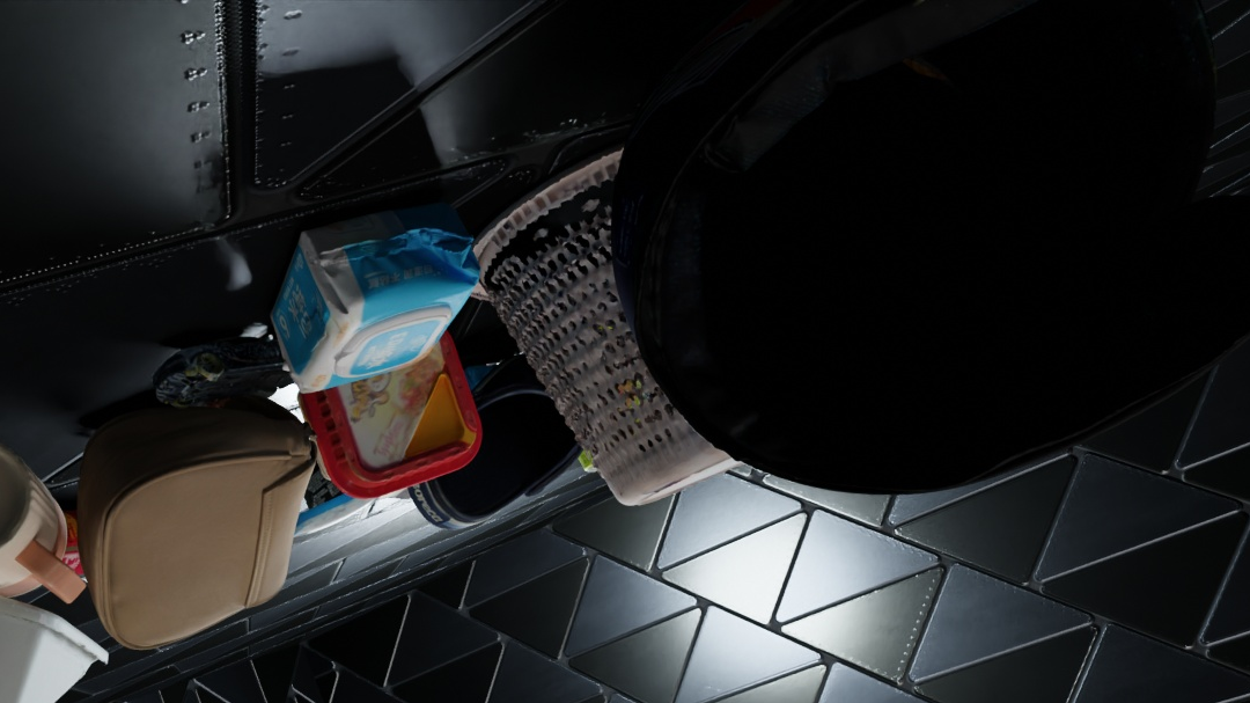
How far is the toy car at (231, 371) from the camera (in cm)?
66.4
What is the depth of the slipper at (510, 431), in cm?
89.7
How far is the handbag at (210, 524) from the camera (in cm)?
72.5
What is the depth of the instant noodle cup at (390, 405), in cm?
77.5
